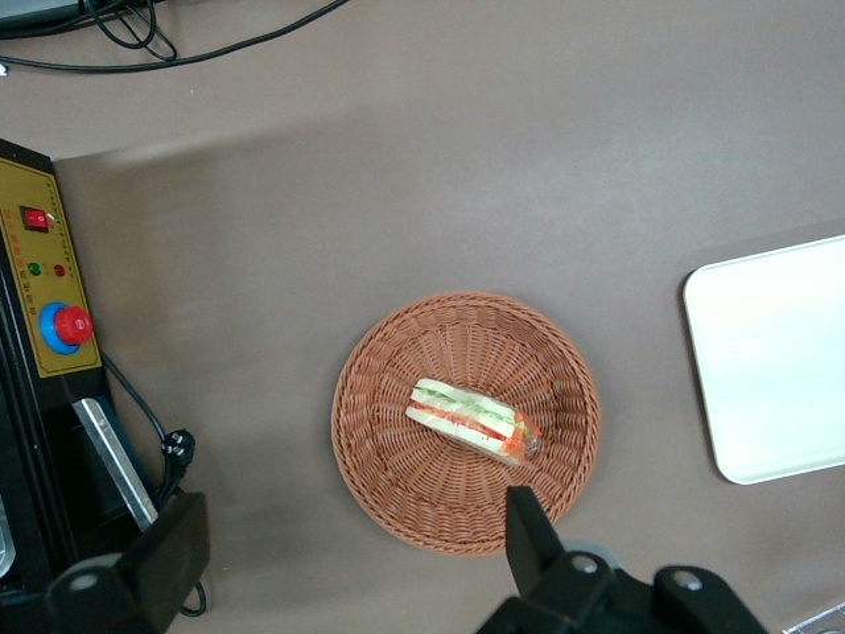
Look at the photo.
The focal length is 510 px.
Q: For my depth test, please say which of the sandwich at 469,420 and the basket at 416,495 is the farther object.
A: That would be the basket.
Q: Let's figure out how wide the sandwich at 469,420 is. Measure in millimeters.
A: 52 mm
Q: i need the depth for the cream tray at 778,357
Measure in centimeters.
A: Roughly 59.9 cm from the viewpoint.
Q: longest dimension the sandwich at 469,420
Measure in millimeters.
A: My estimate is 154 mm.
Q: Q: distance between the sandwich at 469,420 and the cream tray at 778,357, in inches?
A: About 15.2 in, straight-line.
